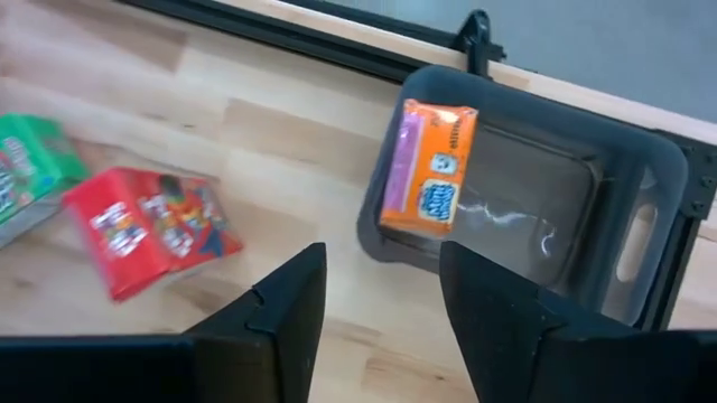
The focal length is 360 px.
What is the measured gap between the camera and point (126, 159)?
0.34m

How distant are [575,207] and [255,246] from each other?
288 millimetres

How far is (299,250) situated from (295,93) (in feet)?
0.47

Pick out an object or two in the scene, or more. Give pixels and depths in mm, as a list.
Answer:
- orange packet (431, 168): 194 mm
- red carton (151, 228): 213 mm
- grey bin (538, 242): 324 mm

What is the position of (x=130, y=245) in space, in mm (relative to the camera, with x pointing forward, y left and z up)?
(205, 129, -27)

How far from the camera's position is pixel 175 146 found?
33.5 centimetres

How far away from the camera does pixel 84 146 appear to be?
33.8 cm

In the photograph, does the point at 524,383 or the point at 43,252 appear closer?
the point at 524,383

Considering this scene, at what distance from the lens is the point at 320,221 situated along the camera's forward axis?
331 millimetres

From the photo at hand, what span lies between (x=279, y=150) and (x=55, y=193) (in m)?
0.19

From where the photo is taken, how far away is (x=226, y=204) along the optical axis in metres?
0.33

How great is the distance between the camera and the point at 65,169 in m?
0.31

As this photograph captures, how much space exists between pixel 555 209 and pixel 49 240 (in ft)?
1.53

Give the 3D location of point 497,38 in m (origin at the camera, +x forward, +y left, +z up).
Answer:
(0.517, -0.201, 0.229)

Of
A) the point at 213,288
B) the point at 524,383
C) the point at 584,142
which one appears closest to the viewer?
the point at 524,383

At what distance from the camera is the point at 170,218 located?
23.8 cm

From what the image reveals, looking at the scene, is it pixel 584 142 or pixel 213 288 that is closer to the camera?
pixel 584 142

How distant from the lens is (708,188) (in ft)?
0.96
